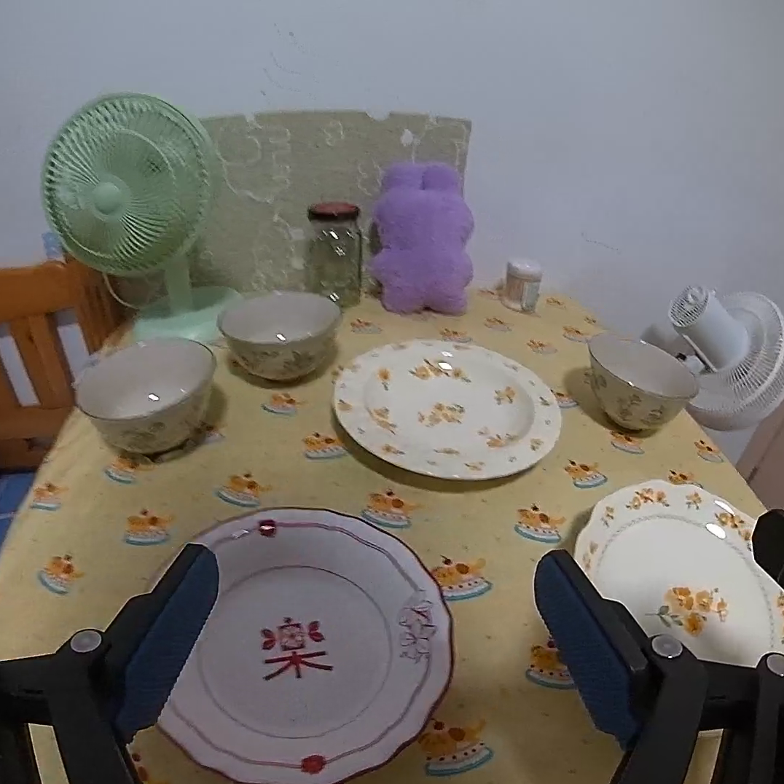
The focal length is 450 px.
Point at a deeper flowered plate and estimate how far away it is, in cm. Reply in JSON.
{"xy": [433, 406], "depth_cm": 43.3}
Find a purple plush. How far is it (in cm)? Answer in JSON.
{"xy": [421, 216], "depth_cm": 55.4}
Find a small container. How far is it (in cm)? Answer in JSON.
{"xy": [522, 275], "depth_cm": 61.5}
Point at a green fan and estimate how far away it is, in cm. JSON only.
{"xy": [130, 170], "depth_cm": 34.1}
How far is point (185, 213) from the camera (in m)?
0.400
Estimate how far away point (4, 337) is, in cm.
61.4
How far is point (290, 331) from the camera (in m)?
0.484
